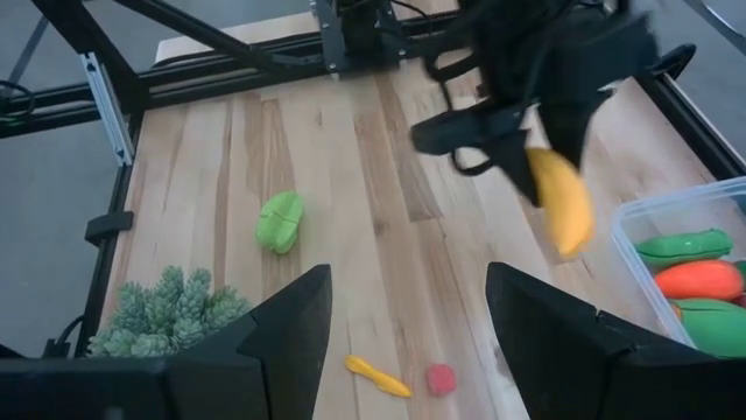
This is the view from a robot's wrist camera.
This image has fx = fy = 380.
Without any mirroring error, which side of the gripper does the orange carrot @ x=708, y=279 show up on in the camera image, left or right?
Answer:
right
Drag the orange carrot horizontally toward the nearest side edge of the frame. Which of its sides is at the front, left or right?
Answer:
right
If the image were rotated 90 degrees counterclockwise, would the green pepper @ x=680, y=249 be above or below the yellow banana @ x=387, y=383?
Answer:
above
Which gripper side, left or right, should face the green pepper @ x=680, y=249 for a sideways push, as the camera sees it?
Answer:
right
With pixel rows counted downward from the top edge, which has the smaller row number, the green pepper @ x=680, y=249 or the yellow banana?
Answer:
the green pepper
